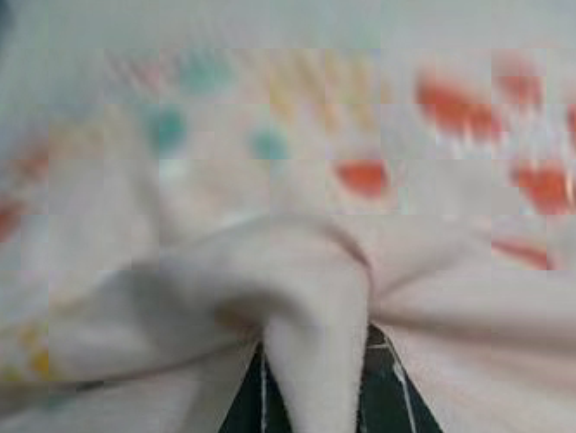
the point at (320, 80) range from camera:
413mm
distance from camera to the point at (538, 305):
127mm
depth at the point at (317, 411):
80mm
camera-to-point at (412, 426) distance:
79mm
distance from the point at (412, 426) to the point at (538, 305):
57mm
